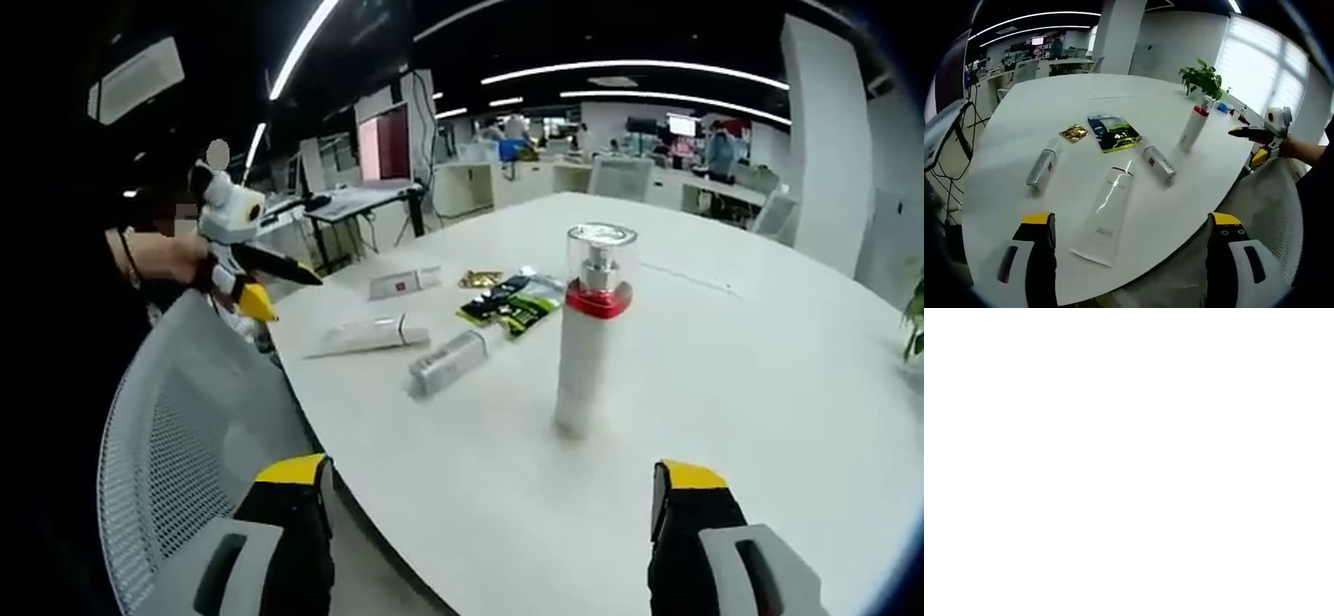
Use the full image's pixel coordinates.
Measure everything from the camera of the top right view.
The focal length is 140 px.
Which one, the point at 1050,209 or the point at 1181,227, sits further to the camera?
the point at 1181,227

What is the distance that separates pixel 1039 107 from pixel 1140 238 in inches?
20.51

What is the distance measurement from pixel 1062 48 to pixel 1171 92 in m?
3.85

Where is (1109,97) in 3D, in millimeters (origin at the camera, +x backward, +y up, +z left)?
(-569, 253, 104)

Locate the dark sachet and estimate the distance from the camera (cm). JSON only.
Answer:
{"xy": [1114, 134], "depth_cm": 35.7}

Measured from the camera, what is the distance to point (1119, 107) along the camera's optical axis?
504mm

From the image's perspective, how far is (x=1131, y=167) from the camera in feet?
0.95

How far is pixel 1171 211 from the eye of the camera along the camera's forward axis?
22.8 centimetres

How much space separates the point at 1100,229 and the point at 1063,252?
7.0cm

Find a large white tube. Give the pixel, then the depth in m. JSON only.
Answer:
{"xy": [1111, 215], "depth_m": 0.185}

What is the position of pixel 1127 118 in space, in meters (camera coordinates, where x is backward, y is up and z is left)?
(-0.452, 0.122, 0.016)

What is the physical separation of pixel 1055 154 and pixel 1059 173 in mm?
42

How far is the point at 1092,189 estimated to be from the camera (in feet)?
0.76

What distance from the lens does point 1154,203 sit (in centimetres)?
23.5

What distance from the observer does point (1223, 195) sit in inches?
10.99

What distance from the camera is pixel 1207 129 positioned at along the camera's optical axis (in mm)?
556

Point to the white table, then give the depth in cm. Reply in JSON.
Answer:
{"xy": [1021, 122], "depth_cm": 32.1}

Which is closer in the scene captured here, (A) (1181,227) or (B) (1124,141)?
(A) (1181,227)

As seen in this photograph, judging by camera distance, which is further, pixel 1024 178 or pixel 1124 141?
pixel 1124 141

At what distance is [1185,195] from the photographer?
262mm
